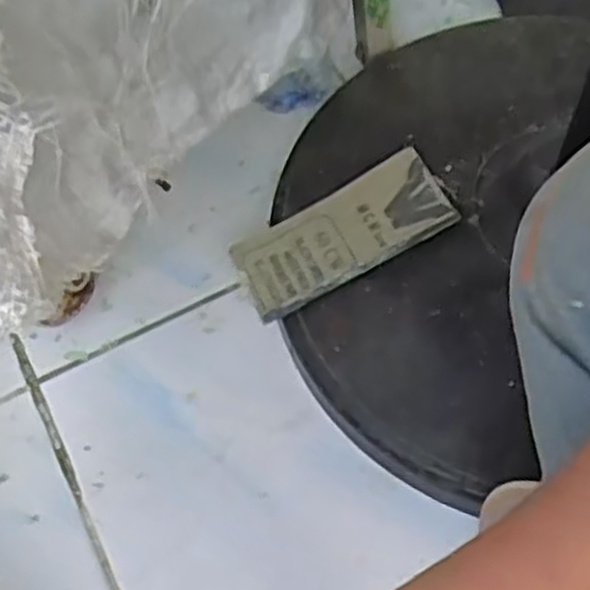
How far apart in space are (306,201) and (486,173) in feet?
0.387

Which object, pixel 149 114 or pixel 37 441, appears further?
pixel 37 441

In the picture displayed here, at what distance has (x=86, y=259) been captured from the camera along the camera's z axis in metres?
0.440

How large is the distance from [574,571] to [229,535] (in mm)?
265

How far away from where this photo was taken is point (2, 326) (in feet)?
1.076

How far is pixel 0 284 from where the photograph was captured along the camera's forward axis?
0.316m

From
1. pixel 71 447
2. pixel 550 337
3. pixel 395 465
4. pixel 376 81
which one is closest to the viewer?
pixel 550 337

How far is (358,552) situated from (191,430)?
12.7 cm

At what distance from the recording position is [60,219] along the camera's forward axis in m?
0.449

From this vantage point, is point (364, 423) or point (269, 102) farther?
point (269, 102)

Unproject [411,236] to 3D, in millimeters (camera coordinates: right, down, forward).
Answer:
(73, -36, 490)

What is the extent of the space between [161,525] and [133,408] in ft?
0.258

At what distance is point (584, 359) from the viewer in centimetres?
30.4

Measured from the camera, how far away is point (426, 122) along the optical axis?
53.9 centimetres

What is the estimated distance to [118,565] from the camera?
463 millimetres

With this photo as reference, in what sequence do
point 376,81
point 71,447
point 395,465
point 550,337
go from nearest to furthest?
point 550,337
point 395,465
point 71,447
point 376,81

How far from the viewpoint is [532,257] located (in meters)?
0.326

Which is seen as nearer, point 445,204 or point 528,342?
point 528,342

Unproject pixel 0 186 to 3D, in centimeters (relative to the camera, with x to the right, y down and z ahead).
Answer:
(-11.3, -4.1, 31.8)

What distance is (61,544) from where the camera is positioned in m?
0.473

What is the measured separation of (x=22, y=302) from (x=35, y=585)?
21.2cm

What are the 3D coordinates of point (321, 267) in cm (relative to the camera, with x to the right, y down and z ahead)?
(1.7, -1.7, 50.5)

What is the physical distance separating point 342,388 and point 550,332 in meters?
0.176
